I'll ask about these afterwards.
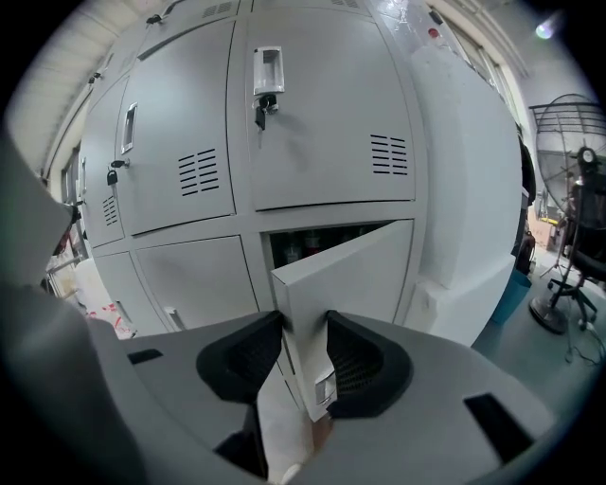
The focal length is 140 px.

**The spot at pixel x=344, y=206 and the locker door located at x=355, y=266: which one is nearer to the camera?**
The locker door located at x=355, y=266

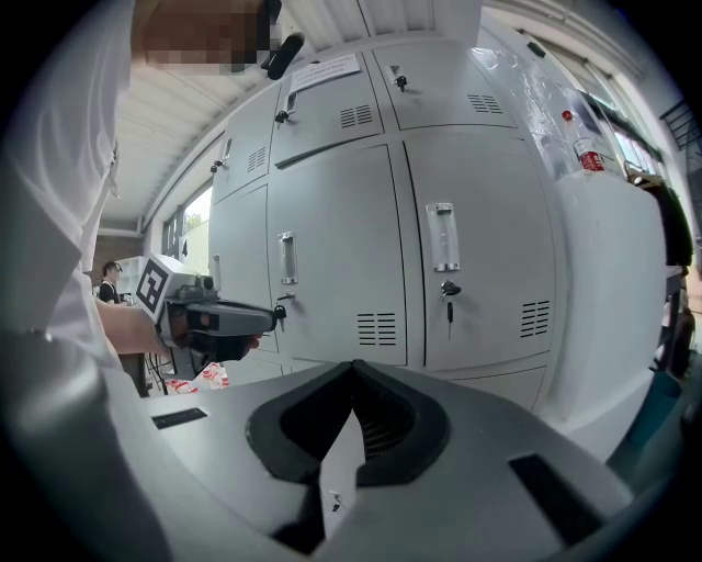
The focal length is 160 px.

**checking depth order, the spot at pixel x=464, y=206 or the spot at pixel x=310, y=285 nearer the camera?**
The spot at pixel x=464, y=206

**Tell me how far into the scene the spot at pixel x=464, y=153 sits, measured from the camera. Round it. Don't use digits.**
Twenty-two centimetres

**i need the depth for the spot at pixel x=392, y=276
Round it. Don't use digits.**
Twenty-seven centimetres

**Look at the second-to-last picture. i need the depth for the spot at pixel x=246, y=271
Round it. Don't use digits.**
Twenty-two centimetres

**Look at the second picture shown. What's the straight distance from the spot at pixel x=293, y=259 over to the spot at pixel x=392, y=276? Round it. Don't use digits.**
Twenty centimetres

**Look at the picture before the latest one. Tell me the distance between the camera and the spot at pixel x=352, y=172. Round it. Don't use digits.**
Eighteen centimetres

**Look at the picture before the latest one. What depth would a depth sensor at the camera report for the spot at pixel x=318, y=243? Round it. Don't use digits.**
Fifty centimetres

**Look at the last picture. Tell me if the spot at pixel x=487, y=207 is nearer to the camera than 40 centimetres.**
Yes

